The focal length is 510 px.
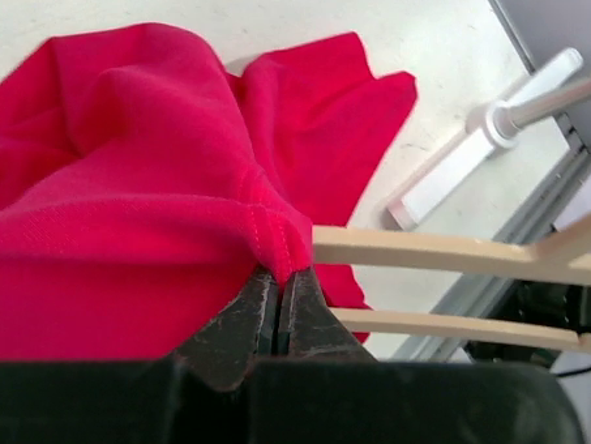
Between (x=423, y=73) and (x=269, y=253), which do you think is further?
(x=423, y=73)

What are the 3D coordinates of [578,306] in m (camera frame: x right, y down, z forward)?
(0.261, 0.078, 0.464)

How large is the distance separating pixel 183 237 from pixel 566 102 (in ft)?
1.461

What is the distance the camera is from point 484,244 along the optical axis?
0.186 meters

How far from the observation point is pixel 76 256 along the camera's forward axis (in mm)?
172

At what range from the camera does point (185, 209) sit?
167mm

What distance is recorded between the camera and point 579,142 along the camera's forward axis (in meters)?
0.686

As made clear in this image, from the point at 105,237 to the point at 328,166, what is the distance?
0.299 meters

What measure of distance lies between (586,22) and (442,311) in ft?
1.343

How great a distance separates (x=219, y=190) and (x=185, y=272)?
0.030 meters

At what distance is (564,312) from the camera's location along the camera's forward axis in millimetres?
499

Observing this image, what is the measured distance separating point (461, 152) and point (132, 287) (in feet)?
1.392

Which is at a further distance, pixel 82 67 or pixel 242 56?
pixel 242 56

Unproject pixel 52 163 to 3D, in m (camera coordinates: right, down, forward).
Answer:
(-0.161, -0.039, 0.340)

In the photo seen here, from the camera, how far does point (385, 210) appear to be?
1.610 ft

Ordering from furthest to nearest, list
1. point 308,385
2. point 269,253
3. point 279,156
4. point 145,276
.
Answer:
1. point 279,156
2. point 145,276
3. point 269,253
4. point 308,385

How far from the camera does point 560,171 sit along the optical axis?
64.6 centimetres

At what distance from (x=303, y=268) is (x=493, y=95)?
0.533m

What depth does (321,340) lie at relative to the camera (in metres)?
0.088

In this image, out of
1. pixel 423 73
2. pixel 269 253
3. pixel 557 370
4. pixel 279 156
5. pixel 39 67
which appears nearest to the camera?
pixel 269 253

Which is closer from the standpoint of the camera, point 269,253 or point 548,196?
point 269,253

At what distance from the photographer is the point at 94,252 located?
0.171 metres

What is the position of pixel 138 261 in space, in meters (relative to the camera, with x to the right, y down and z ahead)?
(-0.052, 0.013, 0.173)
